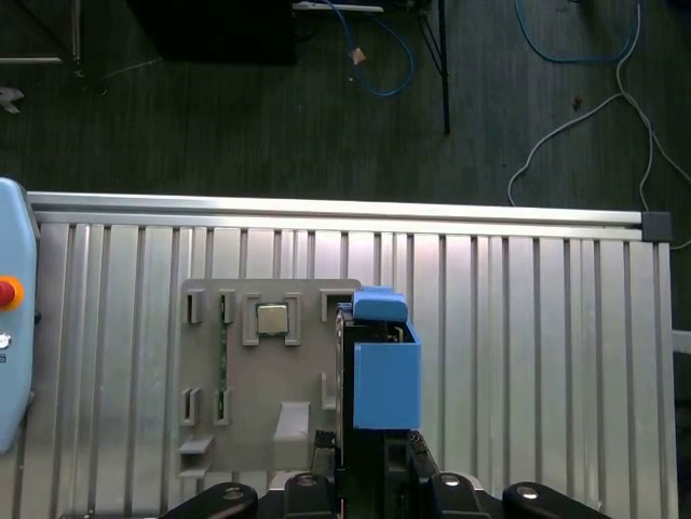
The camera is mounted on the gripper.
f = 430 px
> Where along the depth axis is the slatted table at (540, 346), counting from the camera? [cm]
51.6 cm.
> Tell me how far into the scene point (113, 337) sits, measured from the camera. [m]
0.482 m.
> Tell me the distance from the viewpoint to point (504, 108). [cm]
139.7 cm.
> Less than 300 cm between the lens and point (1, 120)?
Yes.
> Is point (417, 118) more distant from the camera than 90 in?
No.
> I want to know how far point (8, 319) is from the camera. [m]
0.438 m.
